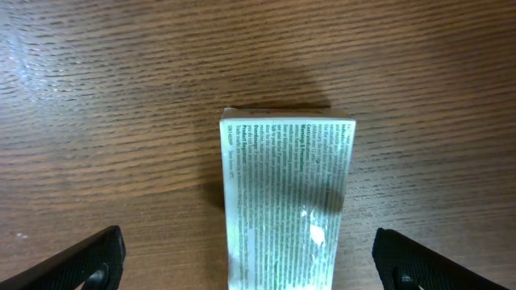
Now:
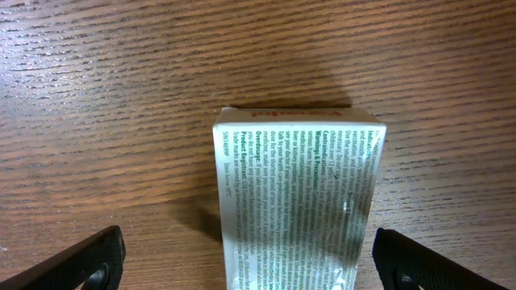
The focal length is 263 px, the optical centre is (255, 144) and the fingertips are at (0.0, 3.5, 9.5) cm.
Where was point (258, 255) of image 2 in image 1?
[255, 229]
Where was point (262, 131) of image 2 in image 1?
[259, 125]
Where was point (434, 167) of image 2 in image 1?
[400, 158]
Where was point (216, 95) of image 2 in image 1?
[219, 98]
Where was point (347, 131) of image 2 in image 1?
[326, 125]
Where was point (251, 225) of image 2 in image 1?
[250, 202]
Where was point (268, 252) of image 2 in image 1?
[264, 226]
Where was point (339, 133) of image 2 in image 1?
[319, 126]
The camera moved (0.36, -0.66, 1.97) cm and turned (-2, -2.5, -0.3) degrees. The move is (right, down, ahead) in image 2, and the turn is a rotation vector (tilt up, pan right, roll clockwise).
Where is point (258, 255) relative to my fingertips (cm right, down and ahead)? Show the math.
Match in image 1: (255, 229)
Lens distortion: small
Corrected for the turn = (255, 229) rotated by (2, 2.5, 0.3) degrees = (266, 219)
Parallax in y = 219 - 255 = -36 px
Pixels from centre = 219 - 144 = 75 px
Depth = (focal length * move down - pixels from centre * move ahead) / parallax = (263 * (-0.66) - 75 * 1.97) / (-36) = (-173.58 - 147.75) / (-36) = -321.33 / (-36) = 8.9 cm
Right of the camera = (x - centre x) * depth / focal length = (258 - 255) * 8.9 / 263 = 0.1 cm
Down from the camera = (y - centre y) * depth / focal length = (255 - 144) * 8.9 / 263 = 3.8 cm
Offset = (right, down, depth) - fingertips = (0.1, 3.8, 8.9) - (0.0, 3.5, 9.5) = (0.1, 0.3, -0.6) cm
Would closing now pinch that exact spot? yes
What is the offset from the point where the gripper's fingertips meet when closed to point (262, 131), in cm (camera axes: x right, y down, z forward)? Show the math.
Match in image 1: (259, 125)
Lens distortion: small
Corrected for the turn = (259, 125) rotated by (2, 2.5, 0.3) degrees = (271, 116)
Parallax in y = 116 - 131 = -15 px
Pixels from centre = 116 - 144 = -28 px
Depth = (focal length * move down - pixels from centre * move ahead) / parallax = (263 * (-0.66) - (-28) * 1.97) / (-15) = (-173.58 - (-55.16)) / (-15) = -118.42 / (-15) = 7.9 cm
Right of the camera = (x - centre x) * depth / focal length = (262 - 255) * 7.9 / 263 = 0.2 cm
Down from the camera = (y - centre y) * depth / focal length = (131 - 144) * 7.9 / 263 = -0.4 cm
Offset = (right, down, depth) - fingertips = (0.2, -0.4, 7.9) - (0.0, 3.5, 9.5) = (0.2, -3.9, -1.6) cm
Would closing now pinch that exact spot? no
